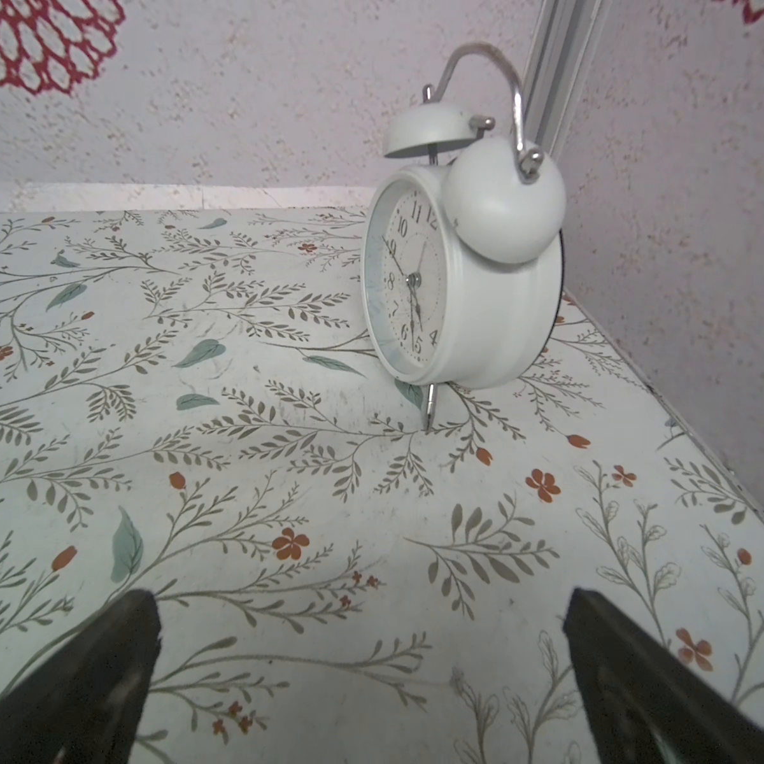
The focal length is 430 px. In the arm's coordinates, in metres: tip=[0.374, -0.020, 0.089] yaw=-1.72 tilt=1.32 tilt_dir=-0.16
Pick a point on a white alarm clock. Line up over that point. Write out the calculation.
White alarm clock: pixel (460, 250)
Where the gripper would land: (352, 714)
Gap right in the image ≈ 0.041 m
Gap up in the image ≈ 0.123 m
Image right, in the arm's axes = (cos(yaw), sin(yaw)) = (cos(-1.72), sin(-1.72)) = (-0.149, -0.989)
Image up, in the arm's axes = (-sin(yaw), cos(yaw)) = (0.989, -0.149)
Move = gap right × image right + gap up × image up = 0.041 × (-0.149, -0.989) + 0.123 × (0.989, -0.149) = (0.116, -0.059) m
Target = tip + move = (0.374, -0.020) + (0.116, -0.059) = (0.490, -0.079) m
Distance to move = √(0.116² + (-0.059)²) = 0.130 m
Already lined up (within 0.02 m)? 0.130 ≥ 0.02, so no
